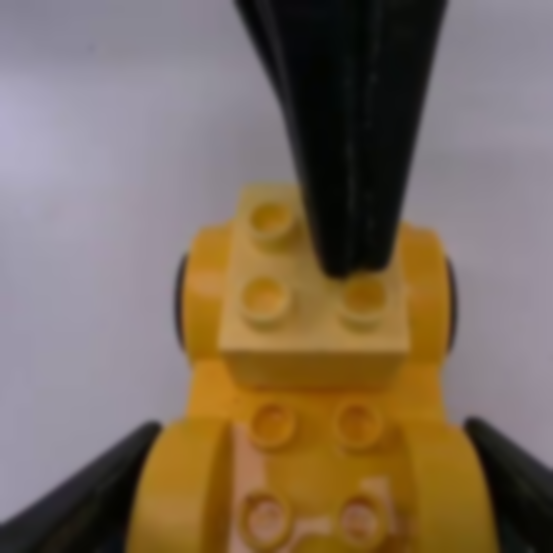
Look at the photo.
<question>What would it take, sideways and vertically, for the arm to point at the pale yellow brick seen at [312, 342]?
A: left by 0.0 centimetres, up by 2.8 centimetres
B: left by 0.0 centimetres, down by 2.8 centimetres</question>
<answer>A</answer>
